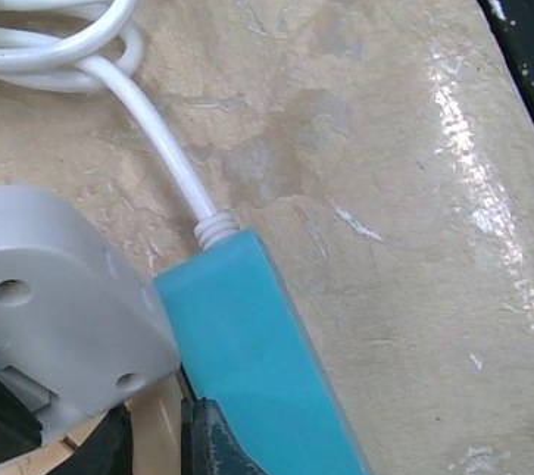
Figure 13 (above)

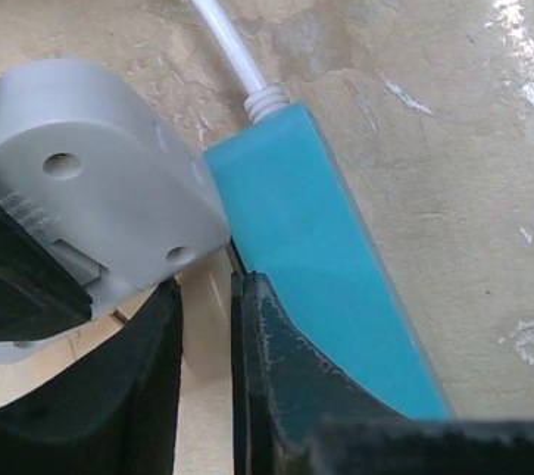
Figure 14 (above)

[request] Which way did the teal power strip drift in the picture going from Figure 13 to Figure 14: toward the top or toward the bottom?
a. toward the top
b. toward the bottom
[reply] a
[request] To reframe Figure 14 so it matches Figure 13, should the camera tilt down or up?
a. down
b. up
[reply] b
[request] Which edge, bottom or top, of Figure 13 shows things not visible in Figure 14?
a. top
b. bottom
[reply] a
